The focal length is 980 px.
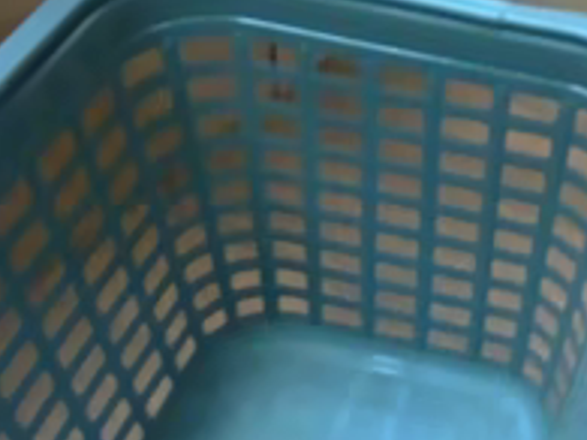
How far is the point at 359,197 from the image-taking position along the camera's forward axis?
0.57 meters

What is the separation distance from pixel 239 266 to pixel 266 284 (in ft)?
0.07

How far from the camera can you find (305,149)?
1.864 ft

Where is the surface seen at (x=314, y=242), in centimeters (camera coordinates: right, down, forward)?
(1.5, 1.4, 61.4)

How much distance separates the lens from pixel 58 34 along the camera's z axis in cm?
48.7

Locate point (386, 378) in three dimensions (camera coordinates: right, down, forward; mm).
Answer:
(61, 102, 631)

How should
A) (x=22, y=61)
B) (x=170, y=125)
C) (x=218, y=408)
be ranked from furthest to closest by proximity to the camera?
(x=218, y=408) → (x=170, y=125) → (x=22, y=61)

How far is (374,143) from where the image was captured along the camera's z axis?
546mm

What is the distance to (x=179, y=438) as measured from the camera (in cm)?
61.2

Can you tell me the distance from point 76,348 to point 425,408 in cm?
21.0

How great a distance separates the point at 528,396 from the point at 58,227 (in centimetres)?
28.9

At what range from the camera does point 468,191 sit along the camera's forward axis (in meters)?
0.54

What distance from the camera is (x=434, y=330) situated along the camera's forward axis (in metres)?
0.62

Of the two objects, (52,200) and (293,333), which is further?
(293,333)

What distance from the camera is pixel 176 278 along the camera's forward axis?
606mm

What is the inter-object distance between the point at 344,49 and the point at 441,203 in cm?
10.3

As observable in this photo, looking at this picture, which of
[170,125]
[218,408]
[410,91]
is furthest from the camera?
[218,408]

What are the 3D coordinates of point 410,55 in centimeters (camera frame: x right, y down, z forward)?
(6.0, -8.3, 50.1)

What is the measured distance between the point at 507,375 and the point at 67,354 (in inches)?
10.09

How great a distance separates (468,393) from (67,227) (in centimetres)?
26.3

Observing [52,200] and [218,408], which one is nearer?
[52,200]

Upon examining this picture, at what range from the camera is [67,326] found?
51.6cm
